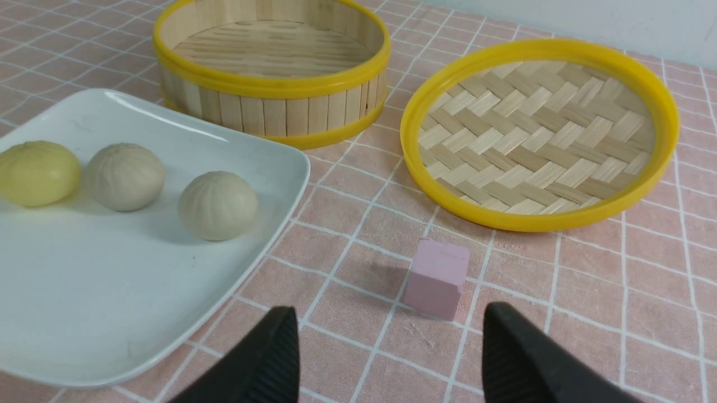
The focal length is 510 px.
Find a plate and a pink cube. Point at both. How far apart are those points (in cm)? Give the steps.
Plate: pixel (83, 314), depth ≈ 30.7 cm
Pink cube: pixel (436, 277), depth ≈ 31.1 cm
Difference in the image plane ≈ 21.4 cm
Depth difference = 31.1 - 30.7 = 0.4 cm
Straight-line distance = √(difference in the image plane² + depth difference²) = √(21.4² + 0.4²) = 21.4 cm
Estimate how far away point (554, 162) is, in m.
0.435
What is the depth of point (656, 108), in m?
0.426
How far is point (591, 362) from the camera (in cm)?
31.7
